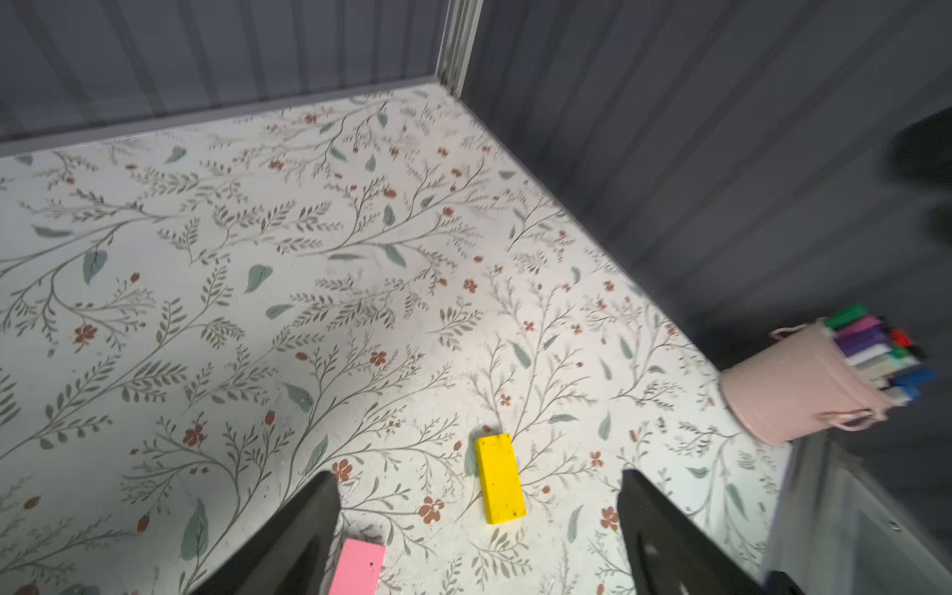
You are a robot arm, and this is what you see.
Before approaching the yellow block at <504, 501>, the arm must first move 2 cm right and 17 cm down.
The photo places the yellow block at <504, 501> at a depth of 27 cm.
